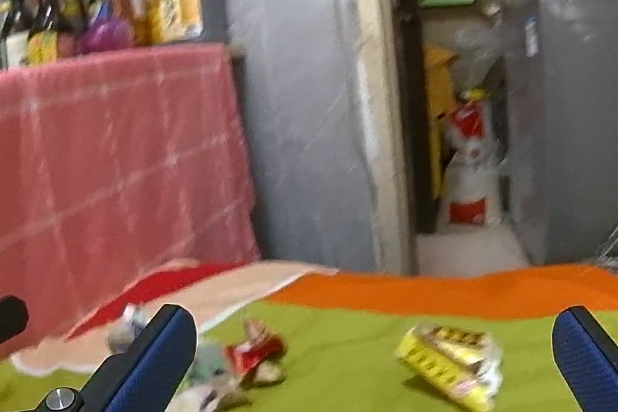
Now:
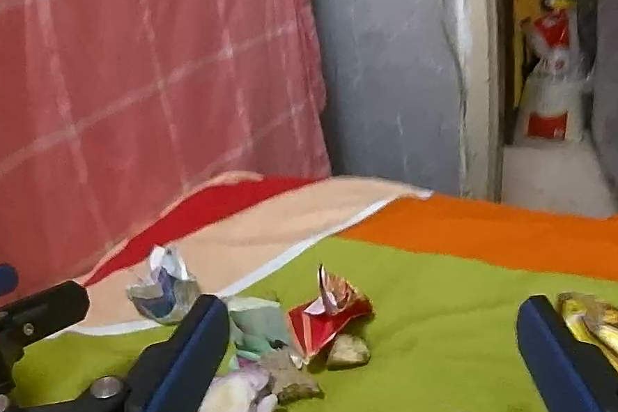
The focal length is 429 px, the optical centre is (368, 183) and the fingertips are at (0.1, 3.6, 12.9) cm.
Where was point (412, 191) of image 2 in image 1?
[318, 268]
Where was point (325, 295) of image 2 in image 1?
[250, 336]
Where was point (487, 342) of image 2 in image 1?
[369, 361]
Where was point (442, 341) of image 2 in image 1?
[337, 362]
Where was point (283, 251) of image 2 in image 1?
[218, 312]
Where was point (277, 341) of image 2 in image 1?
[218, 370]
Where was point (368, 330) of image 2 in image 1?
[283, 360]
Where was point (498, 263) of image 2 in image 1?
[380, 311]
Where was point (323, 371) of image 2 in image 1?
[250, 388]
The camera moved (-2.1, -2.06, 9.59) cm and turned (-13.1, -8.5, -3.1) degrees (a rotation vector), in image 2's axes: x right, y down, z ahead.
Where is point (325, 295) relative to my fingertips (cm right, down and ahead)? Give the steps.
Same point in image 1: (250, 336)
Lens distortion: too large to triangulate
Depth by eye ≈ 19.2 cm
Right of the camera = (x - centre x) × depth / focal length = (325 - 368) × 19.2 / 429 = -1.9 cm
Down from the camera = (y - centre y) × depth / focal length = (295 - 183) × 19.2 / 429 = 5.0 cm
From the fingertips = (right, down, depth) - fingertips = (-1.9, 5.0, 19.2) - (0.1, 3.6, 12.9) = (-2.0, 1.4, 6.3) cm
Between the fingers? no
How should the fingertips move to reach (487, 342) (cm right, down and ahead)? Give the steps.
Same point in image 1: (369, 361)
Lens distortion: large, but it has little effect on this depth
Without the rotation = (369, 361) rotated by (13.1, 8.5, 3.1) degrees = (425, 257)
Shift in y = 257 - 342 = -85 px
Pixels from centre = 257 - 183 = 74 px
Depth = (focal length × move down - pixels from centre × move ahead) / shift = (429 × (-2.06) - 74 × 9.59) / (-85) = (-883.74 - 709.66) / (-85) = -1593.4 / (-85) = 18.7 cm
Right of the camera ≈ 5.6 cm
Down from the camera ≈ 7.5 cm
From the fingertips = (right, down, depth) - fingertips = (5.6, 7.5, 18.7) - (0.1, 3.6, 12.9) = (5.5, 3.9, 5.8) cm
Between the fingers? no
